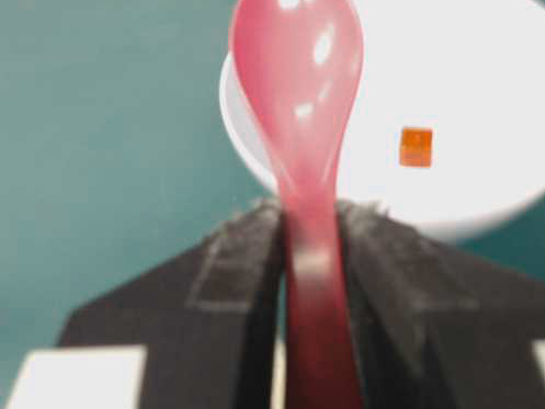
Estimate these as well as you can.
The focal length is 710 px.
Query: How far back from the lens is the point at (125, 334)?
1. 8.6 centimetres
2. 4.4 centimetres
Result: 1
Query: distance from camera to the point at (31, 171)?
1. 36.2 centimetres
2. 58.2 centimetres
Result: 1
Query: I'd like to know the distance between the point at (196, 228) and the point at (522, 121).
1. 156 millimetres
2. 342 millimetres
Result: 1
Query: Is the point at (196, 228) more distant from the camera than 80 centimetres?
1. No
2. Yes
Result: 1
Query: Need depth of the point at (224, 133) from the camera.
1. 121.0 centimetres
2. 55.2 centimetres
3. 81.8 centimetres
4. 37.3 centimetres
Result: 4
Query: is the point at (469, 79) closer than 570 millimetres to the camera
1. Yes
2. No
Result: 1
